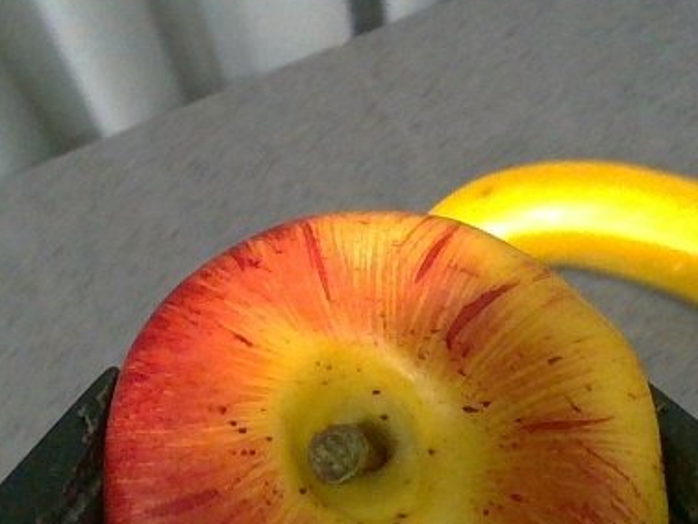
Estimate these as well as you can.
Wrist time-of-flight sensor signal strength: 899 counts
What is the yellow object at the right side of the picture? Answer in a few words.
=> A banana
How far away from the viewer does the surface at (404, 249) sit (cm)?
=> approx. 8.7 cm
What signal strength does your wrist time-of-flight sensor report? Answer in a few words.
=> 899 counts
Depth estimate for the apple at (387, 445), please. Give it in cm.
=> approx. 7.9 cm
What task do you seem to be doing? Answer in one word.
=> Grasping
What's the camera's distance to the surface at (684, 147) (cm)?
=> approx. 34.1 cm
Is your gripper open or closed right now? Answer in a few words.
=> Open, around an object
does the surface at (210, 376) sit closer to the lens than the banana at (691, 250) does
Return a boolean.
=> true
